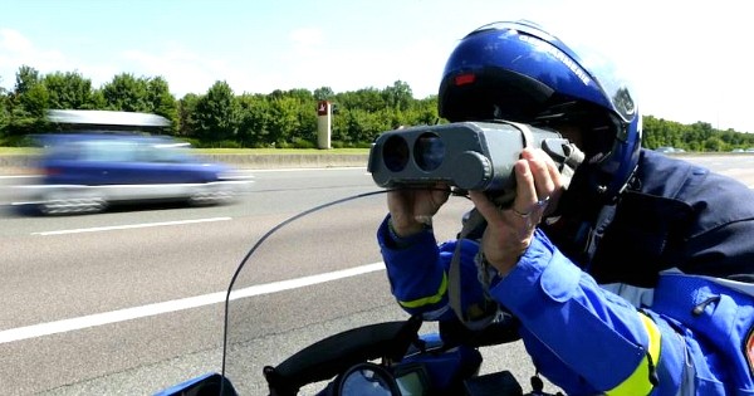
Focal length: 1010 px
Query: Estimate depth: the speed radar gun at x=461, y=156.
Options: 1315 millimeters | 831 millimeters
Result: 1315 millimeters
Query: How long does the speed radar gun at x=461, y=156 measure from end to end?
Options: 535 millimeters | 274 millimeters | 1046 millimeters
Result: 274 millimeters
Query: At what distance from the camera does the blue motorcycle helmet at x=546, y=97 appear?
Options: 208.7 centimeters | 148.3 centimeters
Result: 148.3 centimeters
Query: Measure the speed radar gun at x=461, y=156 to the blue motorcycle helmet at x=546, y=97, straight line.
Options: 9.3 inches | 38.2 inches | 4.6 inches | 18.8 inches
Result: 9.3 inches
